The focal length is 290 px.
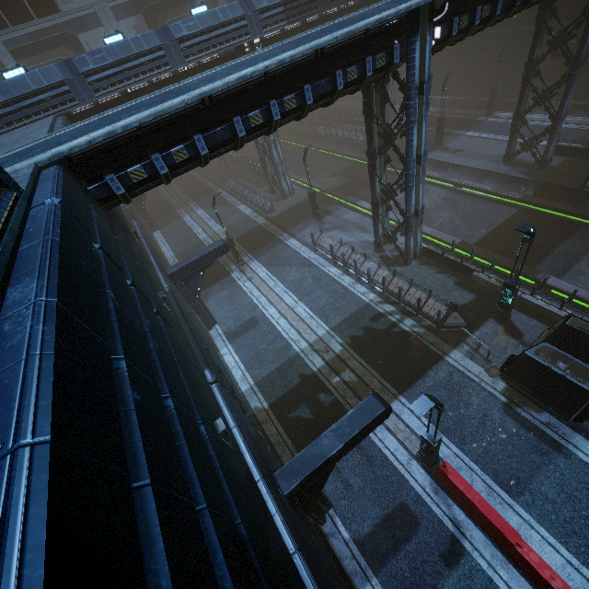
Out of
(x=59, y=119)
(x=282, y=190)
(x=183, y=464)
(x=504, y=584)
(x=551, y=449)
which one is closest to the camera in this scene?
(x=183, y=464)

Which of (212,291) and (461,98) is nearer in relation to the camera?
(212,291)

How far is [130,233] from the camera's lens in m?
11.4

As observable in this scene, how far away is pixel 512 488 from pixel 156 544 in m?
12.5

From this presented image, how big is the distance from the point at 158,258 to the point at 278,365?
9.30 m

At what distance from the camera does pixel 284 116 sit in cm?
1029

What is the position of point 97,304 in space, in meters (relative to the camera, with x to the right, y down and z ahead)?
(-2.36, 0.12, 3.52)

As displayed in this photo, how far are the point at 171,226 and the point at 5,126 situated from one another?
50.1 ft

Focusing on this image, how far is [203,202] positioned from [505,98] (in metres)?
35.2

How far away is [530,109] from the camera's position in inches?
803

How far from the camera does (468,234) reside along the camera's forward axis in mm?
20609

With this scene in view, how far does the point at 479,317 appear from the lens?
14711 mm

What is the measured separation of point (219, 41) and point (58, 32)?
2723 centimetres

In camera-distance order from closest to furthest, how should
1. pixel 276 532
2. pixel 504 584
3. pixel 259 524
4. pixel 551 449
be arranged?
pixel 259 524
pixel 276 532
pixel 504 584
pixel 551 449

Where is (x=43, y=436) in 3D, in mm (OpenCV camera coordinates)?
(-1378, 781, 1618)

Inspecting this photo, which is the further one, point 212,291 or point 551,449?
point 212,291

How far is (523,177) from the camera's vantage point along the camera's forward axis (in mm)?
21750

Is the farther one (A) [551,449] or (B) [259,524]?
(A) [551,449]

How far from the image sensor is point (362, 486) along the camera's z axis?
1109cm

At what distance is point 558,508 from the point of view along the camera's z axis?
9.37 metres

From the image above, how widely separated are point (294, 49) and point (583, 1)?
32806mm

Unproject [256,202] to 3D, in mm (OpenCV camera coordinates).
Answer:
(-3765, -9027, 29031)

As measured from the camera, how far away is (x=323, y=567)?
21.1 ft
